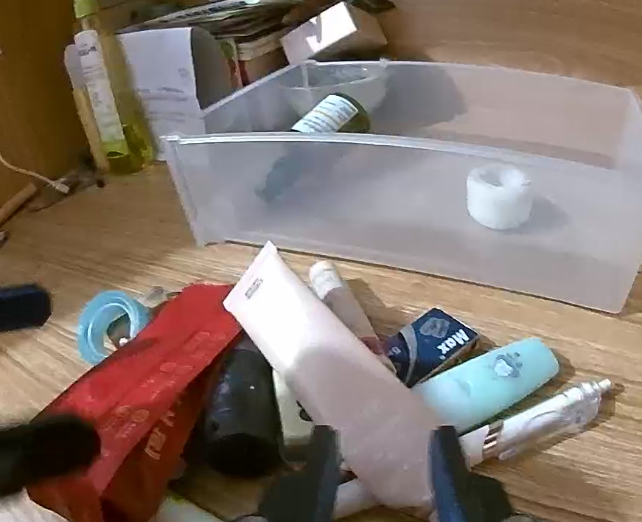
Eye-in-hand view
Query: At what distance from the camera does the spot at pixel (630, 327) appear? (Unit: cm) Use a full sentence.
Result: In camera coordinates, the spot at pixel (630, 327) has a depth of 17.7 cm.
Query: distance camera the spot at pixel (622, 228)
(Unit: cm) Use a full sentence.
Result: The range from the camera to the spot at pixel (622, 228) is 16.0 cm.
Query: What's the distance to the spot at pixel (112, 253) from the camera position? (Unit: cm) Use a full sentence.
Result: The camera is separated from the spot at pixel (112, 253) by 31.3 cm.
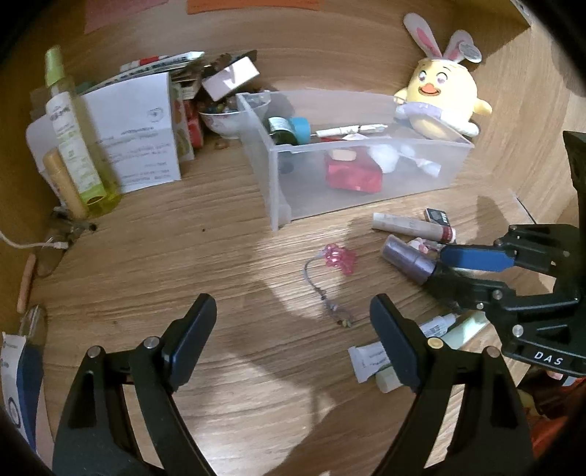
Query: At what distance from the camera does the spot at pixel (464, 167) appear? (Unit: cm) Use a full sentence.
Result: In camera coordinates, the spot at pixel (464, 167) has a depth of 30.4 cm.
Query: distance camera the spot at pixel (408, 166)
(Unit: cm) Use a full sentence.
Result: The range from the camera to the spot at pixel (408, 166) is 19.1 cm.
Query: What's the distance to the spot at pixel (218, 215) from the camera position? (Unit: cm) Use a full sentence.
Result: The camera is separated from the spot at pixel (218, 215) by 20.4 cm.
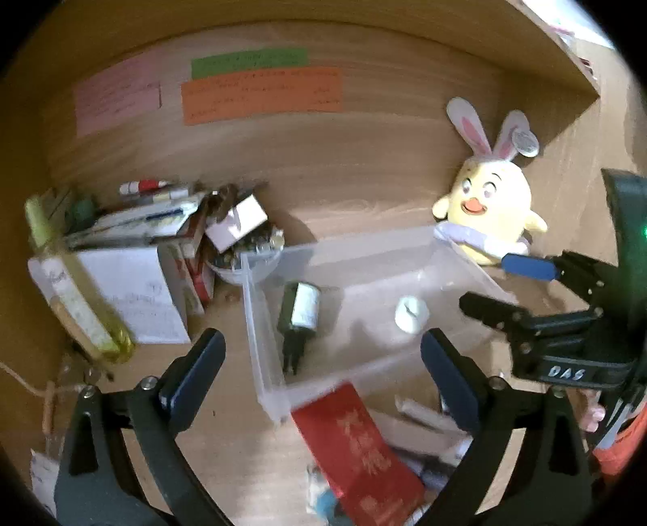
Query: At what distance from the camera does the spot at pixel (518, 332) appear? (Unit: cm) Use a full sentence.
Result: In camera coordinates, the spot at pixel (518, 332) has a depth of 10.3 cm.
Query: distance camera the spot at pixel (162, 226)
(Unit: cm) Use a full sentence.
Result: The range from the camera to the spot at pixel (162, 226) is 20.3 cm.
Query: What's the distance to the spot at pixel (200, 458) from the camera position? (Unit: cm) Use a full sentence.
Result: The camera is separated from the spot at pixel (200, 458) by 15.2 cm.
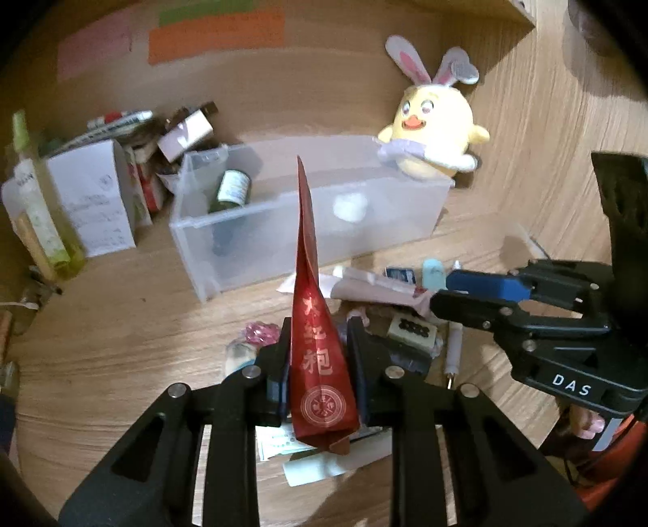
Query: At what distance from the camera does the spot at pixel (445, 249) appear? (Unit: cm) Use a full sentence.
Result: In camera coordinates, the spot at pixel (445, 249) has a depth of 26.1 cm.
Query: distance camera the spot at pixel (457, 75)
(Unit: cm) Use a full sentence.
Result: The range from the camera to the spot at pixel (457, 75) is 29.4 cm.
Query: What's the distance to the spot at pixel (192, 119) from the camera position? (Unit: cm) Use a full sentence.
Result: The camera is separated from the spot at pixel (192, 119) by 24.8 cm.
